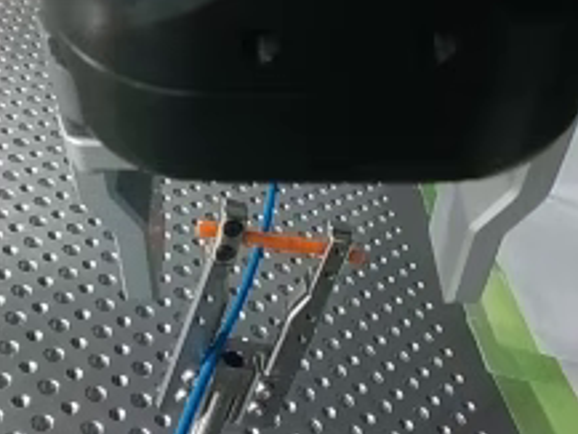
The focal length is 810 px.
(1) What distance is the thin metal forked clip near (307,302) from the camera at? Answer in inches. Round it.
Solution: 8 inches
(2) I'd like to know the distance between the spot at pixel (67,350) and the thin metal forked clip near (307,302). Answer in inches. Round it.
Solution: 8 inches
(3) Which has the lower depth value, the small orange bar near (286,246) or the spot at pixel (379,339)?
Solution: the small orange bar near (286,246)
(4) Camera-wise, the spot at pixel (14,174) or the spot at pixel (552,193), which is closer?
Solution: the spot at pixel (14,174)
